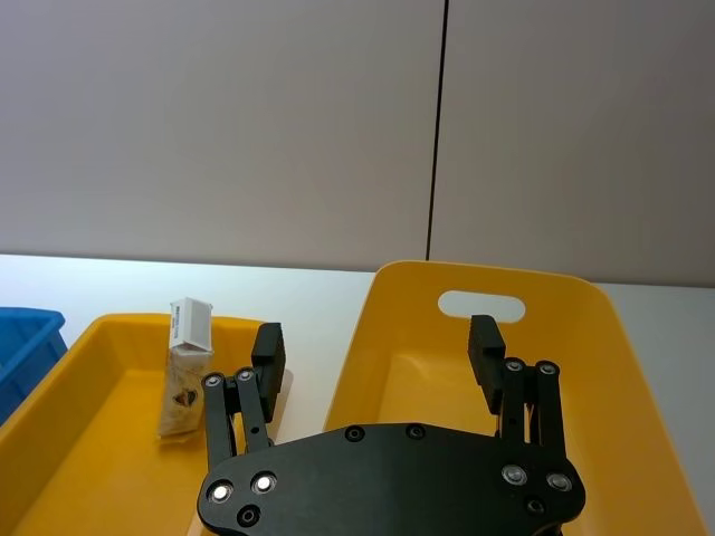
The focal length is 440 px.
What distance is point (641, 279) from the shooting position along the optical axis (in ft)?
1.93

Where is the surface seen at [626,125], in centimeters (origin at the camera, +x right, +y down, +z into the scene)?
(28.2, -15.0, 45.9)

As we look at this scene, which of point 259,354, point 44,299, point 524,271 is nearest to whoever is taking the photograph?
point 259,354

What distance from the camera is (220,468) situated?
0.368 ft

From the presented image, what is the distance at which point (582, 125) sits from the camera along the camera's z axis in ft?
1.54

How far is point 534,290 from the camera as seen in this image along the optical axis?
0.40 m

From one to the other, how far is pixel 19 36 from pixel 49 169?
155 mm

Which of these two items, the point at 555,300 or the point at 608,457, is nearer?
the point at 608,457

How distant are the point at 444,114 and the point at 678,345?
38.0 centimetres

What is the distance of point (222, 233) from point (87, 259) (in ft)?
0.68

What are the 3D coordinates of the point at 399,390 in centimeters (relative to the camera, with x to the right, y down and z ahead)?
(4.0, 12.3, 43.9)

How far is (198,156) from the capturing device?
0.54m

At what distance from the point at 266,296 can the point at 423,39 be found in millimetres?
346

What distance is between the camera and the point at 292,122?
503 millimetres

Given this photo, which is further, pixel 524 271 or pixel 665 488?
pixel 524 271

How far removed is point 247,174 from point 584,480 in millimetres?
473

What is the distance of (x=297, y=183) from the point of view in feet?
1.80

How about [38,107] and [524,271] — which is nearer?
[524,271]

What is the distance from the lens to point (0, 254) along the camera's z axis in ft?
2.10

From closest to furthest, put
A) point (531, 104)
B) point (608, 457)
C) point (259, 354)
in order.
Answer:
point (259, 354)
point (608, 457)
point (531, 104)

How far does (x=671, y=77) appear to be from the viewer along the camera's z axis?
0.42 meters

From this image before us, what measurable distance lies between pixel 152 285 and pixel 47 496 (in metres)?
0.28

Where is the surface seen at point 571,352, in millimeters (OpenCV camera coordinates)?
(202, 81, 415)
